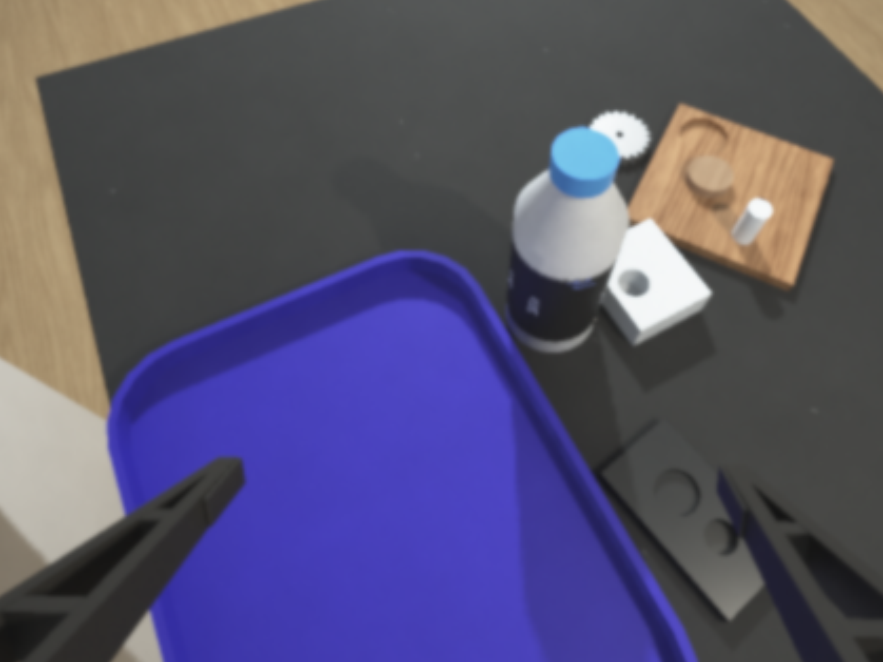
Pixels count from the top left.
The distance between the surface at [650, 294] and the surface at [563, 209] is 127 millimeters.
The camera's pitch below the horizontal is 64°.
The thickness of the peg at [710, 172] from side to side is 32 millimeters.
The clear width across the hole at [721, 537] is 19 millimeters.
